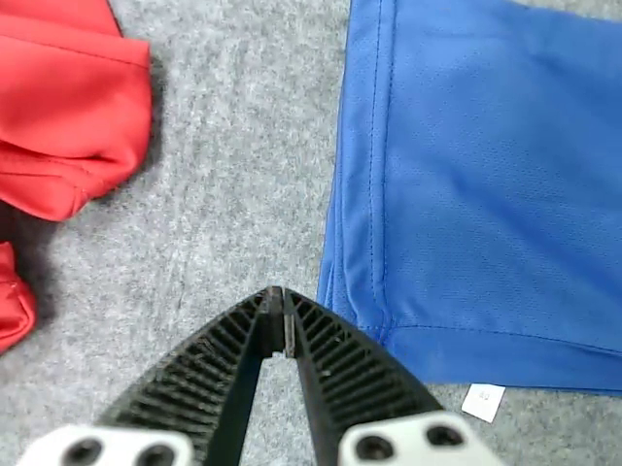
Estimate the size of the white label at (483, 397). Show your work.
True span ≈ 1.5 cm
Opposite edges: (476, 416), (488, 384)
Span in the image = √((488 - 476)² + (416 - 384)²) = 34 px
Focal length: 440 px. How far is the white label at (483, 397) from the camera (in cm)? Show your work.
Distance = focal length · true span / span in the image = 440 · 1.5 / 34 = 19.4 cm
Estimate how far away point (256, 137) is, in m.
0.19
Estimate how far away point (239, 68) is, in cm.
19.1
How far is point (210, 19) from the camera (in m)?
0.19
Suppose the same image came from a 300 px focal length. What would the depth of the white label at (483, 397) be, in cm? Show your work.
Distance = focal length · true span / span in the image = 300 · 1.5 / 34 = 13.2 cm
